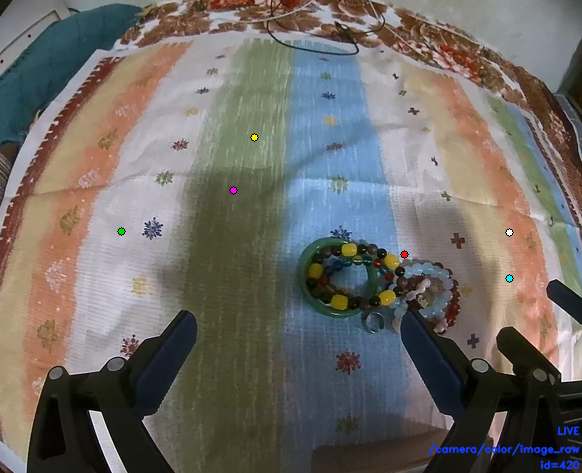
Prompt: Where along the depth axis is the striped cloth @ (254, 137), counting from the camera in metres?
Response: 0.285 metres

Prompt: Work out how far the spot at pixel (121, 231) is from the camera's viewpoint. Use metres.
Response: 0.219 metres

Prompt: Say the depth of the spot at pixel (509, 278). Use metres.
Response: 0.233 metres

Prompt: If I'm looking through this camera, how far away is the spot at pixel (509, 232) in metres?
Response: 0.263 metres

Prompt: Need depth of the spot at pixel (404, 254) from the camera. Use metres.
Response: 0.237 metres

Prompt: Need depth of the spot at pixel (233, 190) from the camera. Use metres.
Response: 0.252 metres

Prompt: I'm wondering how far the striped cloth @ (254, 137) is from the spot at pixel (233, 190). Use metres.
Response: 0.080 metres

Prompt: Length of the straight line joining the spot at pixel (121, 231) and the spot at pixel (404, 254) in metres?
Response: 0.295 metres

